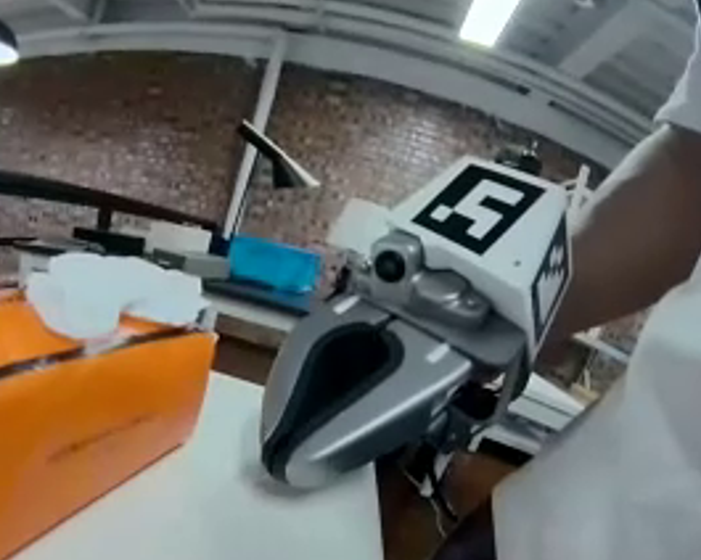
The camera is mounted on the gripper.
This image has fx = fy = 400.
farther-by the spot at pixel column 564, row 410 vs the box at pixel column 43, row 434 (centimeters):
98
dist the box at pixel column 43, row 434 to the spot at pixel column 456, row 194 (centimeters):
22
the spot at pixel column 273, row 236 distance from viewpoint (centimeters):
329
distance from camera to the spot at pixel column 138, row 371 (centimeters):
15
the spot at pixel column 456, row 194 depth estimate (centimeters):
23
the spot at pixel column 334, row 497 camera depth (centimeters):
20
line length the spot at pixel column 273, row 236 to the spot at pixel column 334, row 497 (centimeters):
318
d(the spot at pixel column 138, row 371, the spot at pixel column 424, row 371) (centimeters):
13
